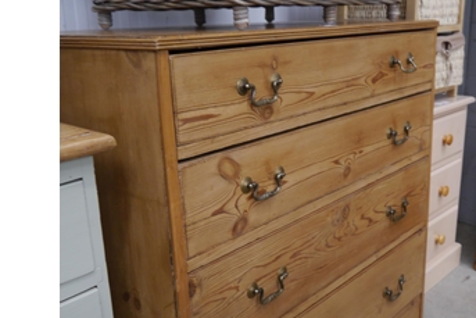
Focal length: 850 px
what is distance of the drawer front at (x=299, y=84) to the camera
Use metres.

About 2.07 metres.

